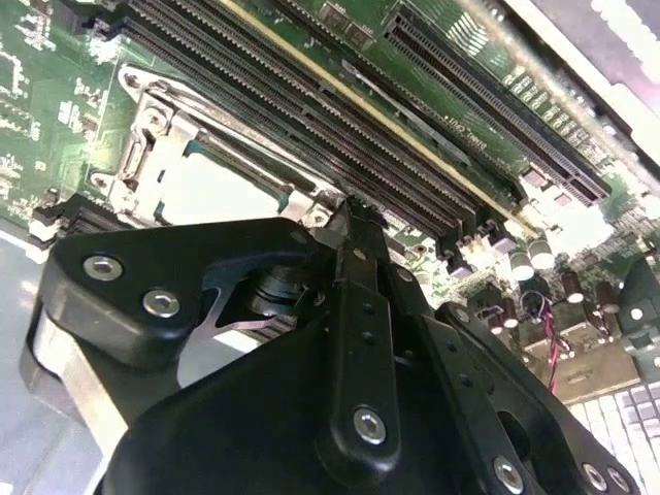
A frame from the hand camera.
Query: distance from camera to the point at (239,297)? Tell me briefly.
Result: About 107 mm.
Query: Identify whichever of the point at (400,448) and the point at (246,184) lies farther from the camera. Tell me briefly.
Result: That would be the point at (246,184).
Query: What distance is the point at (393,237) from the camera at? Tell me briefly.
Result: Maybe 172 mm.
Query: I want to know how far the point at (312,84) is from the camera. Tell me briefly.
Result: The depth is 128 mm.
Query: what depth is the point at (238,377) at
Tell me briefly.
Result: The point at (238,377) sits about 68 mm away.
